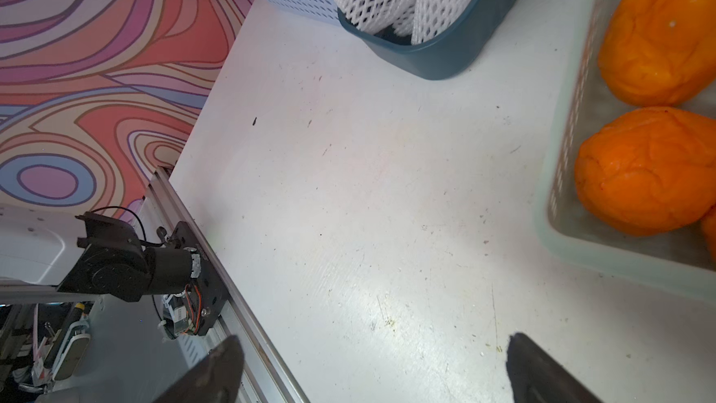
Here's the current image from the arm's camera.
If x were measured leftward from the right edge, which of the orange at x=688, y=16 and the image centre would have the higher x, the object or the centre?

the centre

If the basket at x=655, y=262 were pushed sideways toward the image's middle, would it go right or left?

left

